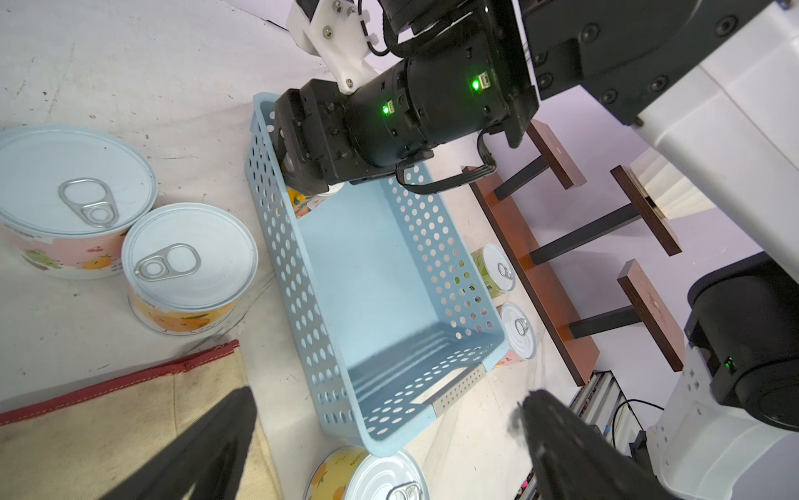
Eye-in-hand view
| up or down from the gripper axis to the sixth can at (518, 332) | down |
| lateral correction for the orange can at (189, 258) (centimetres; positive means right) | -13.6 |
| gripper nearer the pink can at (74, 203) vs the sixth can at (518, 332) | pink can |
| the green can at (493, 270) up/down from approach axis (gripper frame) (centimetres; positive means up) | -13.0 |
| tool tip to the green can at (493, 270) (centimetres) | 35.6 |
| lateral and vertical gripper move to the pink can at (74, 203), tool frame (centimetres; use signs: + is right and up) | (-18.5, 3.6) |
